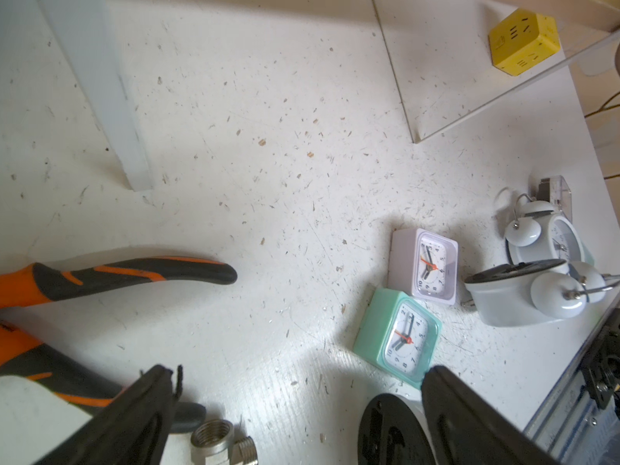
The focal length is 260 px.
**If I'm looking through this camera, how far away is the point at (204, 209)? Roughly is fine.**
Looks like 18 centimeters.

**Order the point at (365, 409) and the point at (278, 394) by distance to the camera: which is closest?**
The point at (278, 394) is nearer.

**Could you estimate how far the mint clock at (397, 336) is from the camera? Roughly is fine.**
I'd say 21 centimeters.

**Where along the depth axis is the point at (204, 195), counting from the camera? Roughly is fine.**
Somewhere near 18 centimeters.

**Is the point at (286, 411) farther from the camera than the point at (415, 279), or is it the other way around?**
The point at (415, 279).

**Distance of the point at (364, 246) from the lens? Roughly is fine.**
Its depth is about 25 centimeters.

